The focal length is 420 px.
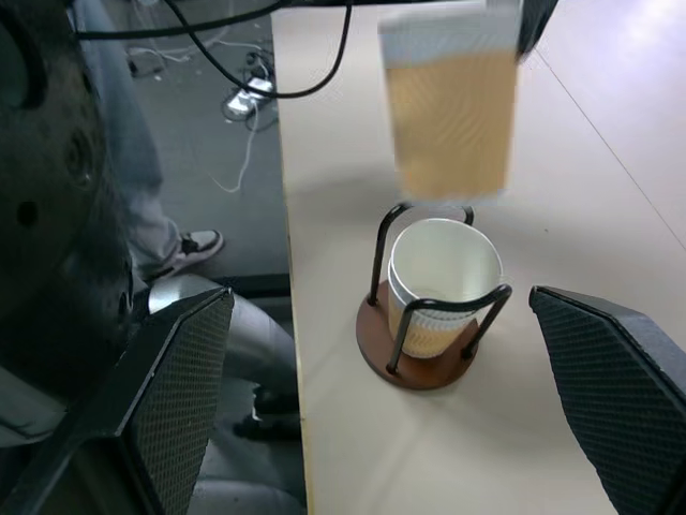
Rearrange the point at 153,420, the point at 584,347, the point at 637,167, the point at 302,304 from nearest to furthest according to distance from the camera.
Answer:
the point at 153,420 < the point at 584,347 < the point at 302,304 < the point at 637,167

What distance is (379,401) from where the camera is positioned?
1.106 ft

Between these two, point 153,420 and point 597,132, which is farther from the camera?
point 597,132

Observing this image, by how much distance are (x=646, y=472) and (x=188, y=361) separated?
7.8cm

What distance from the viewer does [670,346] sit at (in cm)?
7.0

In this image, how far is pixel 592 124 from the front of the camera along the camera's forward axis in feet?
1.754

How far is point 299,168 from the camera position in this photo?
48.3 cm

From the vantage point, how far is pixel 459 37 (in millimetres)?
205

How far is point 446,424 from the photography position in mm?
328

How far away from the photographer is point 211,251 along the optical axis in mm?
1384

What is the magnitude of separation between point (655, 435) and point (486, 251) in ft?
0.743

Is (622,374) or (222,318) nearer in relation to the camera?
(622,374)

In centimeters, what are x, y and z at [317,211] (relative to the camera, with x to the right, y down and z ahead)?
(-2.3, -5.0, 44.8)

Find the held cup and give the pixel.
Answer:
(450, 113)

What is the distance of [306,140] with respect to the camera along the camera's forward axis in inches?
20.14

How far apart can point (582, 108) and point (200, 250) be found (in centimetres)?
112.4

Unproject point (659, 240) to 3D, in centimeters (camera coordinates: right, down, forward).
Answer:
(32.4, -1.9, 42.8)

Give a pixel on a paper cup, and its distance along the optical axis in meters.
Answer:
[440,285], 0.325 meters

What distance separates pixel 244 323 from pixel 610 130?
0.517m
